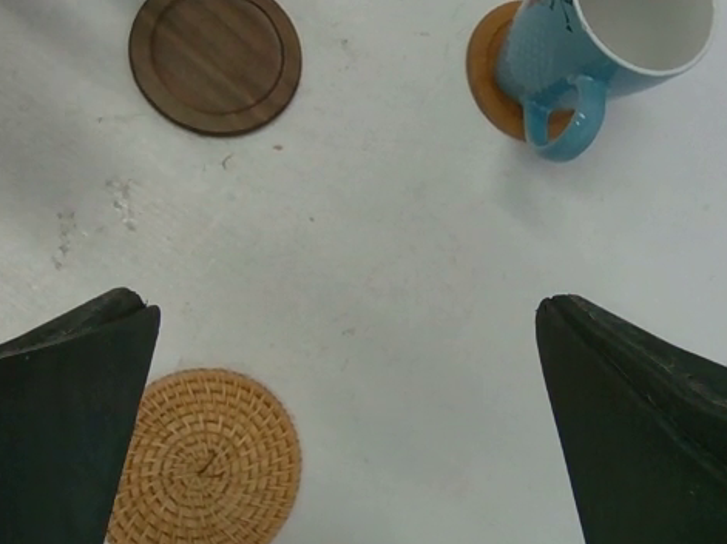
The gap from the gripper tips to the smooth orange coaster located at [491, 59] is around 11.6in.
